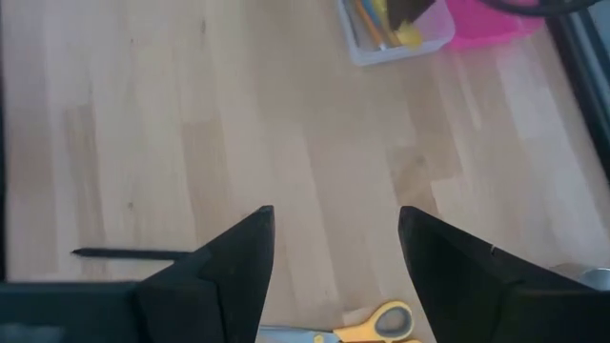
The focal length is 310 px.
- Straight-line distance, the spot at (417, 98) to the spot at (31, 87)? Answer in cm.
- 46.3 centimetres
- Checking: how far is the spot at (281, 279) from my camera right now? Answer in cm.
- 33.6 centimetres
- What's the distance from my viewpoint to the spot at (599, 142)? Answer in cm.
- 40.7 centimetres
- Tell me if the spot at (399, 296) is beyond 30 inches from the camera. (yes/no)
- no
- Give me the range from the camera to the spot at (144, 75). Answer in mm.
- 366 millimetres
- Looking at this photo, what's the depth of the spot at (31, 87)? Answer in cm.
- 35.0 centimetres
